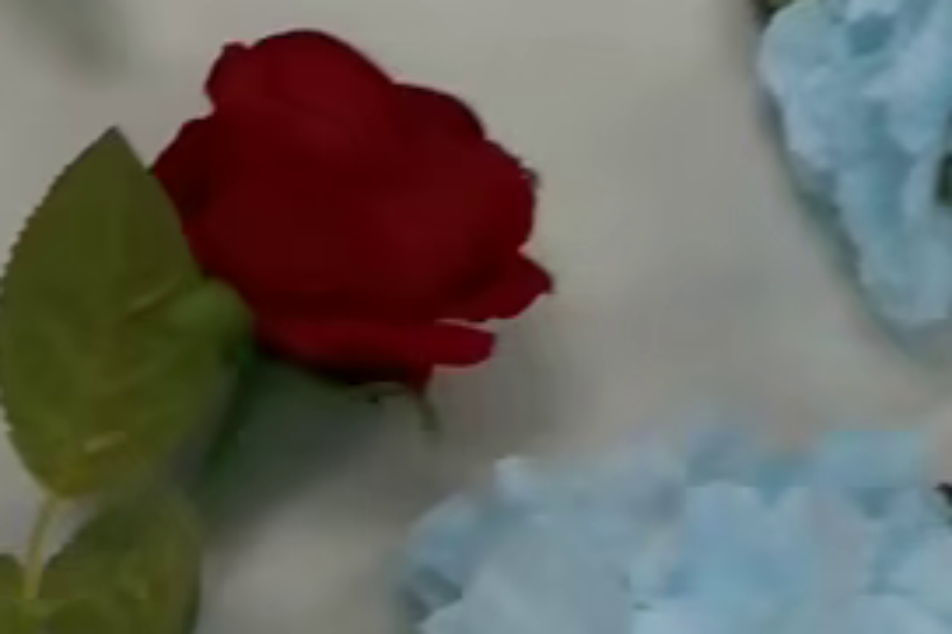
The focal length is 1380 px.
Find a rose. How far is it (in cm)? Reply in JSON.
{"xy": [351, 215], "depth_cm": 24.5}
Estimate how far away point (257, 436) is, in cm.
30.6
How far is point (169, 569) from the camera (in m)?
0.25
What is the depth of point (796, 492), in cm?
24.8
